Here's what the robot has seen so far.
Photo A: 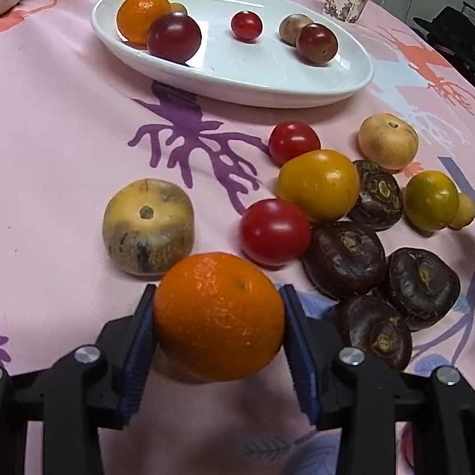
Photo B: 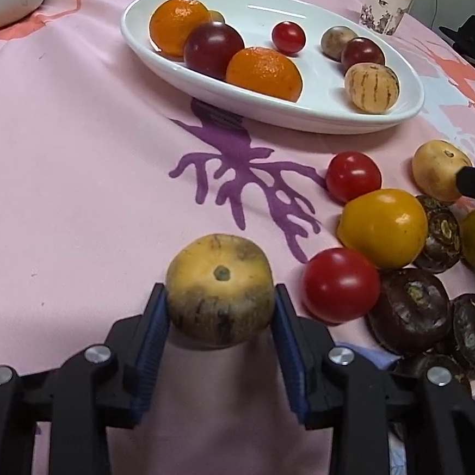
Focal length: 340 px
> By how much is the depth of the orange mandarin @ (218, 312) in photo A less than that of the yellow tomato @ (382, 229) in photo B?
4.0 centimetres.
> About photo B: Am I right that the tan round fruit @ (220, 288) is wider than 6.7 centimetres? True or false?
False.
